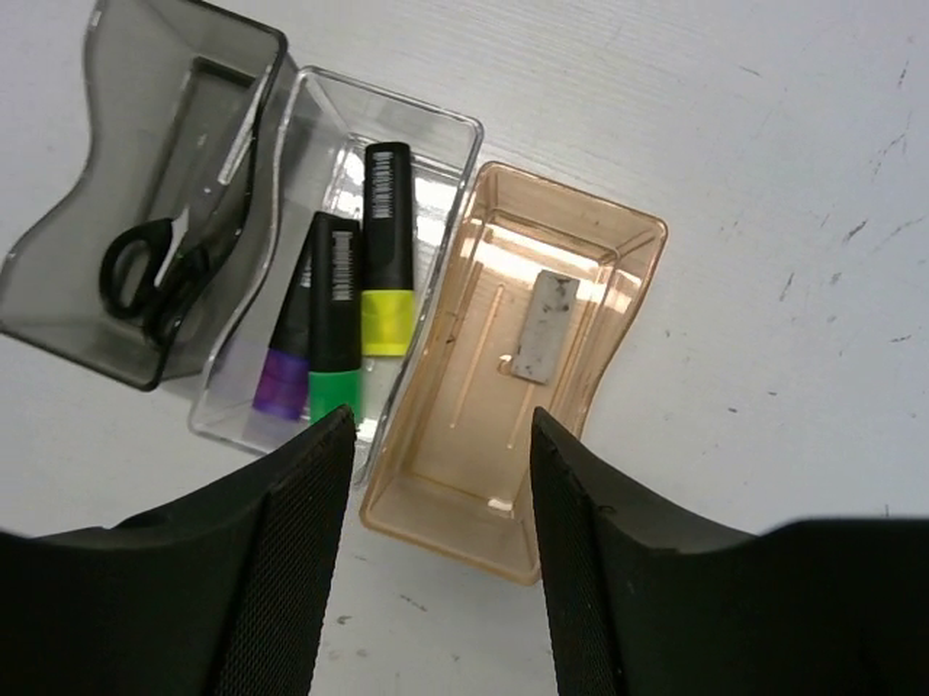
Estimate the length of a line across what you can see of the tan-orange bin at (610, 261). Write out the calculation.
Real span ≈ 16.0 cm
Edge pixels: (440, 551), (575, 190)
Span in the image = √((575 − 440)² + (551 − 190)²) = 385 px
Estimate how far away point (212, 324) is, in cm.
28.8
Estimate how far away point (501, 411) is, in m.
0.297
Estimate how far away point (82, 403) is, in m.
0.305
